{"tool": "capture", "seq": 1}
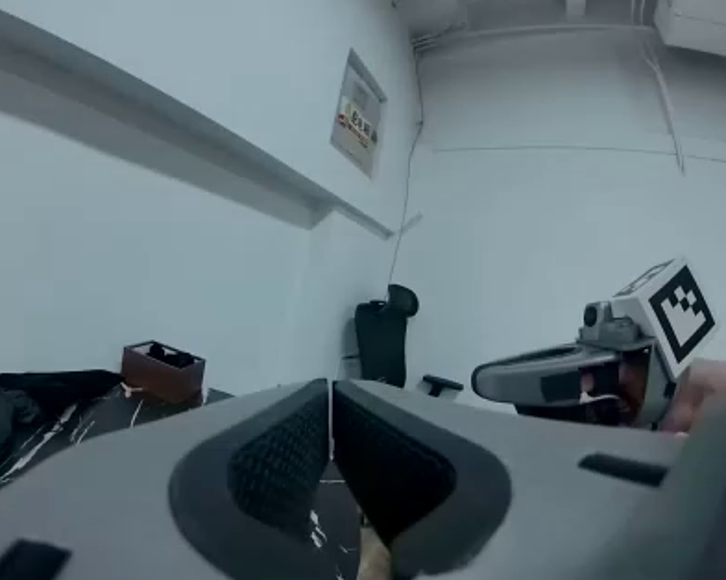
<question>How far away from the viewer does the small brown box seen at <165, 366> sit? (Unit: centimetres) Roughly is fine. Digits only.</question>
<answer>60</answer>
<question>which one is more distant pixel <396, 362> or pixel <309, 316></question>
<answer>pixel <396, 362></answer>
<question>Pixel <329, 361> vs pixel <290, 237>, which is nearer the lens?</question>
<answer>pixel <290, 237></answer>
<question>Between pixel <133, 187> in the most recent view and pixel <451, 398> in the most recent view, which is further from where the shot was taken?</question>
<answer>pixel <451, 398> in the most recent view</answer>
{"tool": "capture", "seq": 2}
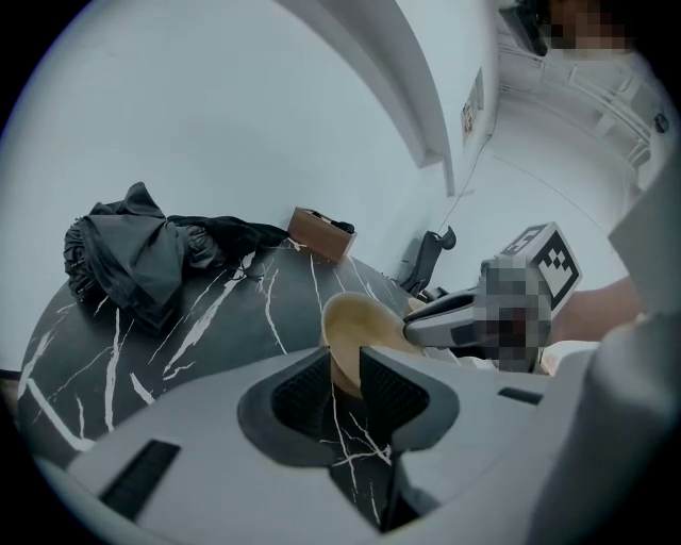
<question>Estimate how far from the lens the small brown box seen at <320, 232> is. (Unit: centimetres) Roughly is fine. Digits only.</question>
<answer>47</answer>
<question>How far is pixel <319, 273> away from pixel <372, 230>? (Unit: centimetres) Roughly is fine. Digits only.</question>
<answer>67</answer>
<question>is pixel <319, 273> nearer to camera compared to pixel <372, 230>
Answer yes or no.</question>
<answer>Yes</answer>
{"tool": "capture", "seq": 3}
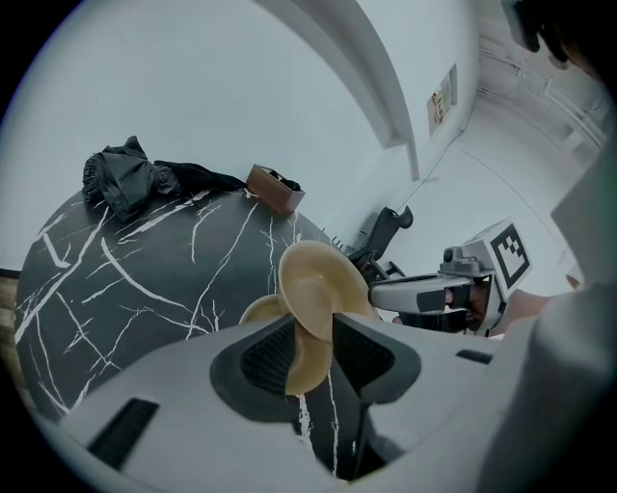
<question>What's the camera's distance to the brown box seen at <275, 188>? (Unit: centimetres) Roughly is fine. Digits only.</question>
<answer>49</answer>
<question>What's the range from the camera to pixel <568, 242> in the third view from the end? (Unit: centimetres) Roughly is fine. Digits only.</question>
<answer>147</answer>
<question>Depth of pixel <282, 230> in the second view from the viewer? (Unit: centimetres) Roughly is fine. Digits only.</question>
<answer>48</answer>
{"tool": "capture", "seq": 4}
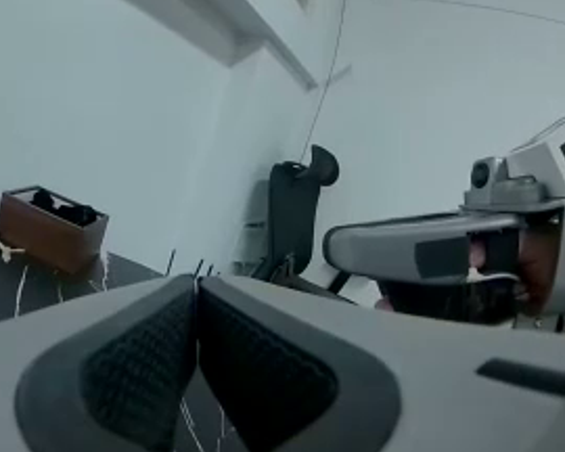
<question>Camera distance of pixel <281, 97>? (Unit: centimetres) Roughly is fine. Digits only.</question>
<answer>138</answer>
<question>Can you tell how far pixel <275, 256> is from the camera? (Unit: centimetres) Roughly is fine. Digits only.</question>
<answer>144</answer>
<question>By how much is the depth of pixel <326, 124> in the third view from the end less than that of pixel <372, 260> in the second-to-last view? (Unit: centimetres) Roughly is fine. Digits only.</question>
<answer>73</answer>
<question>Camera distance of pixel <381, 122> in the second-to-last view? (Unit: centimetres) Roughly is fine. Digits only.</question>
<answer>68</answer>
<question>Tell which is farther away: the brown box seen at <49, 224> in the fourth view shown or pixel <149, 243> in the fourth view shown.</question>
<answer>pixel <149, 243> in the fourth view shown</answer>
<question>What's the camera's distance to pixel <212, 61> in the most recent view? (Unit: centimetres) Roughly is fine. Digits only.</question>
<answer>97</answer>
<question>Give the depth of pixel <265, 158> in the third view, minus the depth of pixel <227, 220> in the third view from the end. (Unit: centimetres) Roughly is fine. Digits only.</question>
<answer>30</answer>
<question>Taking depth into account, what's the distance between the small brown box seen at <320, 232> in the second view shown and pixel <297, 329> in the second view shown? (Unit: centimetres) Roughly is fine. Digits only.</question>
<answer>33</answer>
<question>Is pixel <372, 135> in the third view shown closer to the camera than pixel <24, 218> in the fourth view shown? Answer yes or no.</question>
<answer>No</answer>
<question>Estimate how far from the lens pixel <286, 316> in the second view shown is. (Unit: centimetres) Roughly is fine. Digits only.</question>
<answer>22</answer>
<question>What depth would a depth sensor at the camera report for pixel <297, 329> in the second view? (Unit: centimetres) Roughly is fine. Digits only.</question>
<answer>21</answer>
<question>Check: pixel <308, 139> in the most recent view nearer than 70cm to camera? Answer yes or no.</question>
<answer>No</answer>
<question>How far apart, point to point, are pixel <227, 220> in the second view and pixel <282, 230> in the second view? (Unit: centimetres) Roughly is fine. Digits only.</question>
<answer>24</answer>
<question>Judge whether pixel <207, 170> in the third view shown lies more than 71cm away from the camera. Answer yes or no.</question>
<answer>No</answer>
